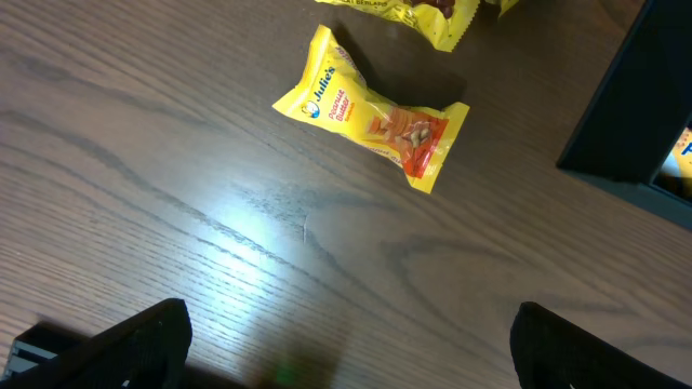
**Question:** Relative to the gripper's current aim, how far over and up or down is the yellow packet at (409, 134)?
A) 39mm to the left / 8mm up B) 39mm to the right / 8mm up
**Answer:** B)

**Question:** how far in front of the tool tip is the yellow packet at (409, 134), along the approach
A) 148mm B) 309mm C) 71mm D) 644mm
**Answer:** A)

